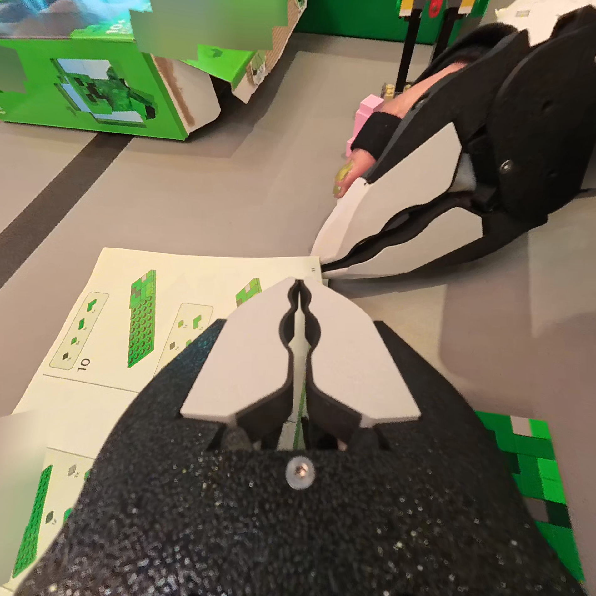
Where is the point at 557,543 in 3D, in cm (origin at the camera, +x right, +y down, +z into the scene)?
(10.6, 10.1, 10.3)

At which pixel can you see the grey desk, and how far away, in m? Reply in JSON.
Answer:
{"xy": [224, 198], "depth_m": 0.214}

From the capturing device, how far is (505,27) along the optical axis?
116 mm

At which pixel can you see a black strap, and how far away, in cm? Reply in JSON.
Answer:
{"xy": [374, 132], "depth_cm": 12.8}

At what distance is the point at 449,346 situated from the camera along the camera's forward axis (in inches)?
5.75

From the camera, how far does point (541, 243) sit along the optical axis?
0.550 feet

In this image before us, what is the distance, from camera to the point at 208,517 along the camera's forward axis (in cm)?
4.4

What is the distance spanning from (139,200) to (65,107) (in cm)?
14.4

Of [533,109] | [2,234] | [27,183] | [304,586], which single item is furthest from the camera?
[27,183]

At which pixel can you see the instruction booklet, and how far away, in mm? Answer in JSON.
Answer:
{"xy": [192, 289], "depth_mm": 177}

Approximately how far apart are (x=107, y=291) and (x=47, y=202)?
0.135 metres

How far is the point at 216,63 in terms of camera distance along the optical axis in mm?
190

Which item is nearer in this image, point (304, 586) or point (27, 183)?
point (304, 586)

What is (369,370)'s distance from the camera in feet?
0.249

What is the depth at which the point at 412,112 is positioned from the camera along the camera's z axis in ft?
0.356

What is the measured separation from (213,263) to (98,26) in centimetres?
21.0

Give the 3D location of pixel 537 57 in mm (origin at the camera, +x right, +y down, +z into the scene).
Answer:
(90, -90, 95)

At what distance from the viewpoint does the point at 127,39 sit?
0.184m

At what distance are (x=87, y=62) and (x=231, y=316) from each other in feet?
0.893

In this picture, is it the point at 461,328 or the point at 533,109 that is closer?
the point at 533,109
